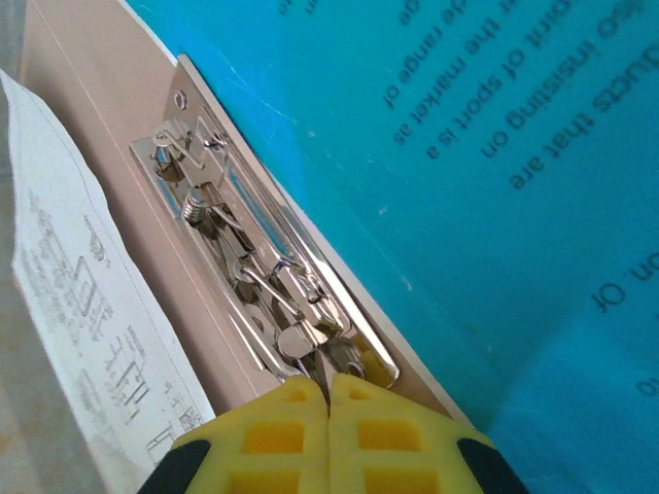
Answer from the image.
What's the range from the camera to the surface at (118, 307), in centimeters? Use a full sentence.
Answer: The z-distance from the camera to the surface at (118, 307) is 17.8 cm.
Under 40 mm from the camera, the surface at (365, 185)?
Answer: no
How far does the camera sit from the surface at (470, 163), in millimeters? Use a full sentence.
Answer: Relative to the camera, the surface at (470, 163) sits at a depth of 65 mm.
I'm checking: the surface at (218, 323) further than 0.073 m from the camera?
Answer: yes
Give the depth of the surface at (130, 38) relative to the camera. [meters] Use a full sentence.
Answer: The surface at (130, 38) lies at roughly 0.120 m from the camera.
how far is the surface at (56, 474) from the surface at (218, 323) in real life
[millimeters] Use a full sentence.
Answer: The estimated distance from the surface at (56, 474) to the surface at (218, 323) is 438 mm.
